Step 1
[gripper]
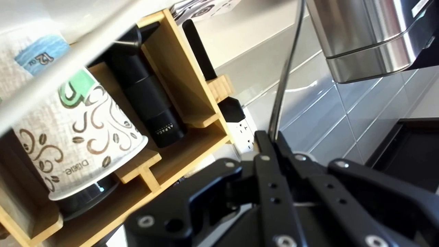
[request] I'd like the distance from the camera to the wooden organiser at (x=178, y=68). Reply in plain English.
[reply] In camera coordinates, the wooden organiser at (x=178, y=68) has a depth of 0.353 meters.
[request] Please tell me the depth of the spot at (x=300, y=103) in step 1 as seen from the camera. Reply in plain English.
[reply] Relative to the camera, the spot at (x=300, y=103) in step 1 sits at a depth of 0.644 meters.
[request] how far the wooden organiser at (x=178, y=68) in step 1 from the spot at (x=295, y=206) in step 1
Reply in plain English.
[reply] The real-world distance between the wooden organiser at (x=178, y=68) in step 1 and the spot at (x=295, y=206) in step 1 is approximately 0.292 meters.
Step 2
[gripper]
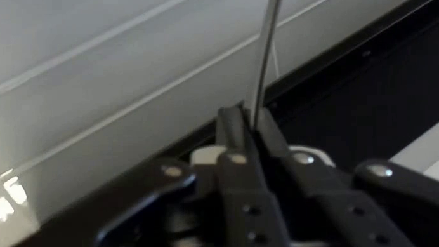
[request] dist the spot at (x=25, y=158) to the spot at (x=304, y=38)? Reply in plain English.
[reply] In the real scene, the spot at (x=25, y=158) and the spot at (x=304, y=38) are separated by 0.419 meters, point to point.
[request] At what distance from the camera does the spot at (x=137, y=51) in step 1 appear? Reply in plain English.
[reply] The depth of the spot at (x=137, y=51) in step 1 is 0.276 meters.
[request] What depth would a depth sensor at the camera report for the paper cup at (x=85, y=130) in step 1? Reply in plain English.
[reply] The distance from the camera to the paper cup at (x=85, y=130) in step 1 is 0.180 meters.
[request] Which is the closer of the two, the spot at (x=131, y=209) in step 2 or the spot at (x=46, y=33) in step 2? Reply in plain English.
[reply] Checking the spot at (x=131, y=209) in step 2 against the spot at (x=46, y=33) in step 2, the one with less depth is the spot at (x=131, y=209) in step 2.
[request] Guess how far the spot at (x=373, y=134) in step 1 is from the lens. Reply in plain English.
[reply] The z-distance from the camera to the spot at (x=373, y=134) in step 1 is 0.838 meters.
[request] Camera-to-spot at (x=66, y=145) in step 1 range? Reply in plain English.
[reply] The spot at (x=66, y=145) in step 1 lies at roughly 0.175 meters from the camera.
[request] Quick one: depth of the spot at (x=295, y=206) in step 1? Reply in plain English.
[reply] Seen from the camera, the spot at (x=295, y=206) in step 1 lies at a depth of 0.097 meters.
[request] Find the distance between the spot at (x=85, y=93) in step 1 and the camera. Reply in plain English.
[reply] The camera sees the spot at (x=85, y=93) in step 1 at a depth of 0.185 meters.
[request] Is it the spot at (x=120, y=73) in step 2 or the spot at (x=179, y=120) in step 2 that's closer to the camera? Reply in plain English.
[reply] Looking at the spot at (x=120, y=73) in step 2 and the spot at (x=179, y=120) in step 2, what sits nearer the lens is the spot at (x=120, y=73) in step 2.
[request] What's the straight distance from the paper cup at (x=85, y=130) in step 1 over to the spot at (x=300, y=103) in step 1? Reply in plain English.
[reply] The estimated distance from the spot at (x=300, y=103) in step 1 to the paper cup at (x=85, y=130) in step 1 is 0.556 meters.
